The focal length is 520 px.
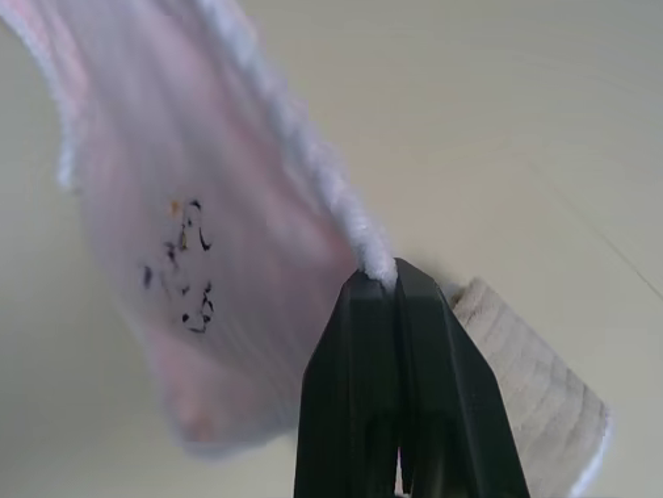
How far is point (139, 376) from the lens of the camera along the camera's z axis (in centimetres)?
33.6

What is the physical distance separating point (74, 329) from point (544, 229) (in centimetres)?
38.0

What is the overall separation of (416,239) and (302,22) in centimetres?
23.3

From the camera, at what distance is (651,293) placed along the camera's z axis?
452 millimetres

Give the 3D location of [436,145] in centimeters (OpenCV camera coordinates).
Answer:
(9.5, -9.3, 46.1)

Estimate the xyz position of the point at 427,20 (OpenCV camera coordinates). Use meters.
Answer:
(0.097, -0.231, 0.516)

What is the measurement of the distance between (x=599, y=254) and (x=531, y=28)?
25.9 centimetres

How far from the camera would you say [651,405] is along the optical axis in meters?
0.41

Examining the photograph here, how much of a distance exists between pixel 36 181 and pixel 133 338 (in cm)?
13.0

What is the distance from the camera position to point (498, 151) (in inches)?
18.64

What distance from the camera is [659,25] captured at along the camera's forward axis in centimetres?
59.8

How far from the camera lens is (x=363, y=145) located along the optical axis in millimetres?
445

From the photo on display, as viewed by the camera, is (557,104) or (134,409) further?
(557,104)

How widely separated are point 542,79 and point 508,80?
0.04 metres

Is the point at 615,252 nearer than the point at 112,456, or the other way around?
the point at 112,456

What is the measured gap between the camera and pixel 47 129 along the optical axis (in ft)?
1.20

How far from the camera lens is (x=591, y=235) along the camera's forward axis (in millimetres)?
461

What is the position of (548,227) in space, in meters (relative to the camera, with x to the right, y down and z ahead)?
(0.193, -0.019, 0.454)

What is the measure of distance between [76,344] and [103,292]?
0.04 metres

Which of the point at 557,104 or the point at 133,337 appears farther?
the point at 557,104

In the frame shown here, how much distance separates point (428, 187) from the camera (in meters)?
0.44
